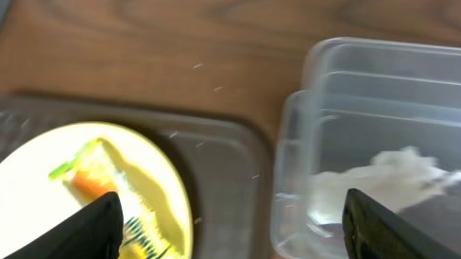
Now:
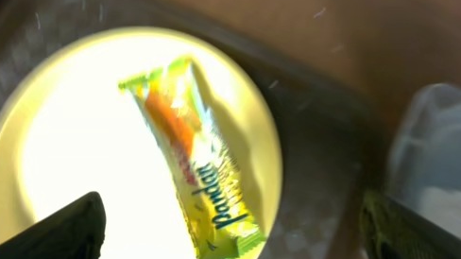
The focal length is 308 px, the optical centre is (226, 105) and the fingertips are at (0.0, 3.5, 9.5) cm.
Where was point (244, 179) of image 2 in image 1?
[161, 218]
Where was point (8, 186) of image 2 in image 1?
out of view
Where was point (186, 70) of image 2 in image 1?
[98, 148]
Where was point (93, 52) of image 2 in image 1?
[23, 154]
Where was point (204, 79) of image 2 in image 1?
[116, 150]
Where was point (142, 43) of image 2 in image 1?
[60, 136]
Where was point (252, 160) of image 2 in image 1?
[168, 202]
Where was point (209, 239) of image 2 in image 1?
out of view
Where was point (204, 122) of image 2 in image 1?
[120, 184]
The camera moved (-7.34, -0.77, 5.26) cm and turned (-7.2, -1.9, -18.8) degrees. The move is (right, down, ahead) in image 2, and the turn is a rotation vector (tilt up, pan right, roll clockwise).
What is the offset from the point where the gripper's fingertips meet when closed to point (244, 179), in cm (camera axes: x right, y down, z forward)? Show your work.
Same point in image 1: (161, 218)
Lens distortion: small
Without the rotation = (161, 218) rotated by (7.2, 1.9, 18.8) degrees = (148, 152)
Parallax in x = 148 − 244 = -96 px
Pixels from centre = 148 − 226 = -78 px
Depth = (focal length × move right − pixels from centre × move ahead) / parallax = (308 × (-7.34) − (-78) × 5.26) / (-96) = (-2260.72 − (-410.28)) / (-96) = -1850.44 / (-96) = 19.3 cm
Right of the camera = (x − centre x) × depth / focal length = (244 − 226) × 19.3 / 308 = 1.1 cm
Down from the camera = (y − centre y) × depth / focal length = (179 − 105) × 19.3 / 308 = 4.6 cm
Offset = (right, down, depth) − fingertips = (1.1, 4.6, 19.3) − (0.0, 3.5, 9.5) = (1.1, 1.1, 9.8) cm
If I closed now, would that point be between the fingertips? no
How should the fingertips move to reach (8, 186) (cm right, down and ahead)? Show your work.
Same point in image 1: out of view, so can't triangulate
Depth by eye ≈ 19.7 cm
Right of the camera ≈ -14.2 cm
Down from the camera ≈ 5.3 cm
Offset = (right, down, depth) − fingertips = (-14.2, 5.3, 19.7) − (0.0, 3.5, 9.5) = (-14.2, 1.8, 10.2) cm
If I closed now, would that point be between the fingertips? no
